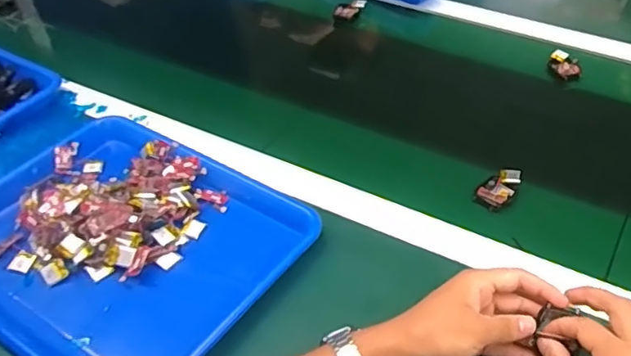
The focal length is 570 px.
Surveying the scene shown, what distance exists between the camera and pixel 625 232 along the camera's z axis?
530mm

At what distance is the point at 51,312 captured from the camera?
566 mm

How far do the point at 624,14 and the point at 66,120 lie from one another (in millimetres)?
800

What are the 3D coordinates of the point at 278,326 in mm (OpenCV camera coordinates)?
(-30, 138, 536)

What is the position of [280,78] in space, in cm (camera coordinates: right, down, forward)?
(-11.5, -39.2, 240.0)

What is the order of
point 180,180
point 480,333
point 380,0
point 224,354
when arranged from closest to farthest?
point 480,333
point 224,354
point 180,180
point 380,0

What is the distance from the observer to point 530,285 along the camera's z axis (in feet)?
1.405

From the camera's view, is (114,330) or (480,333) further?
(114,330)

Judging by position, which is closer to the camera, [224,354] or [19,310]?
[224,354]

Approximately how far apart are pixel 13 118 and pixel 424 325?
0.575m

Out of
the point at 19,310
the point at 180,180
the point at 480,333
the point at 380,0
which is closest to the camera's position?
the point at 480,333

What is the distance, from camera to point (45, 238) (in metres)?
0.598

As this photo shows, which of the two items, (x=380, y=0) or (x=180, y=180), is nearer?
(x=180, y=180)

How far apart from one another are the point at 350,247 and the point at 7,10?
2.383 feet

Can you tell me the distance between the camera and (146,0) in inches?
62.28

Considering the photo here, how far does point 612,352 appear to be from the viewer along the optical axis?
354mm

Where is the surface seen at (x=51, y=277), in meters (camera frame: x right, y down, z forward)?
(-0.235, 0.094, 0.581)

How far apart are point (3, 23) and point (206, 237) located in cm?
60.4

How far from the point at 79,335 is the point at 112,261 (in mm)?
69

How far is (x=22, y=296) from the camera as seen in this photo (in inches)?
22.88

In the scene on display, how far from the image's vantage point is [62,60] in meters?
1.660

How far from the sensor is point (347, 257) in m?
0.562
